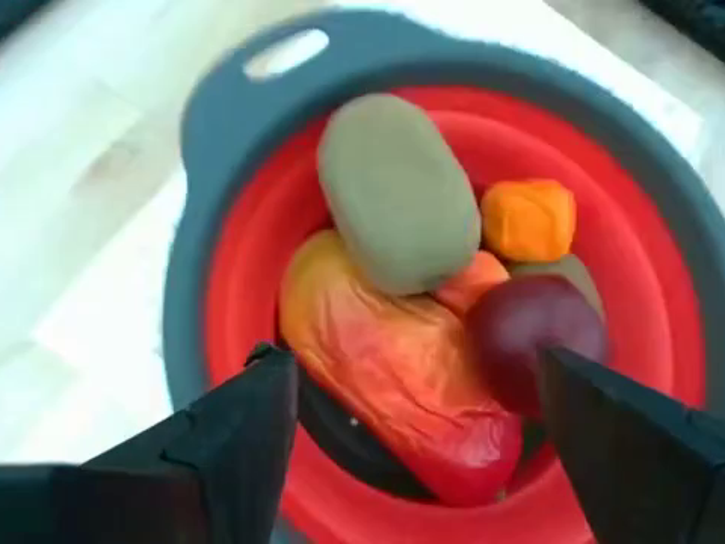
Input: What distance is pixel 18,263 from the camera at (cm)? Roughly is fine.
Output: The camera is 34 cm from pixel 18,263.
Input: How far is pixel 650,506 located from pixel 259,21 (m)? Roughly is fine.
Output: 0.46 m
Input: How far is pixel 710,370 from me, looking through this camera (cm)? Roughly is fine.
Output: About 18 cm.
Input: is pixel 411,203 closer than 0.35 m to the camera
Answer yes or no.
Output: Yes
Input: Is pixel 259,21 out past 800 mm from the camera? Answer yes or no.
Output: No
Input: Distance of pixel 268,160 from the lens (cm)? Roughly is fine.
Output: Approximately 17 cm.
